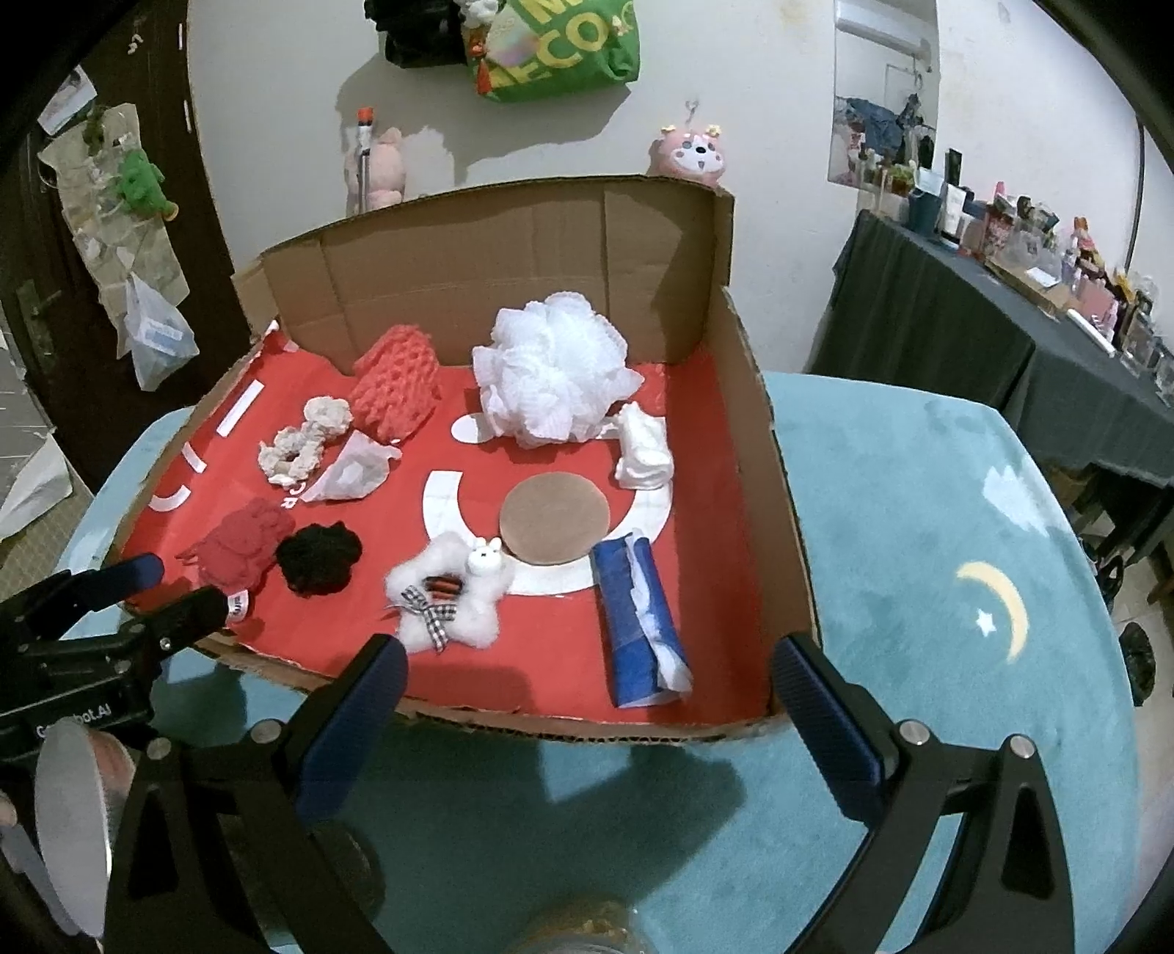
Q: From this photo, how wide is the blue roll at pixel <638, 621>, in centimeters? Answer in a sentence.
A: From the image, the width of the blue roll at pixel <638, 621> is estimated at 2.7 cm.
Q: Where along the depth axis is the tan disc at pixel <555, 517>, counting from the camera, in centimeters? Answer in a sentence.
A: The tan disc at pixel <555, 517> lies at roughly 21.9 cm from the camera.
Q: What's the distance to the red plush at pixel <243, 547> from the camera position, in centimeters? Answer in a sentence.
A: The estimated depth of the red plush at pixel <243, 547> from the camera is 19.0 cm.
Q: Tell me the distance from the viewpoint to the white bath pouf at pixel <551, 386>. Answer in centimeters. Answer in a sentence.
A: The camera is separated from the white bath pouf at pixel <551, 386> by 22.9 cm.
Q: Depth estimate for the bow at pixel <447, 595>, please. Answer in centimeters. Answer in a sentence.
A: The bow at pixel <447, 595> sits 18.8 cm from the camera.
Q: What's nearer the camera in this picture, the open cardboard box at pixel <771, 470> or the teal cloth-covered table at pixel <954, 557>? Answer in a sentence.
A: The nearer to the camera, of the open cardboard box at pixel <771, 470> and the teal cloth-covered table at pixel <954, 557>, is the open cardboard box.
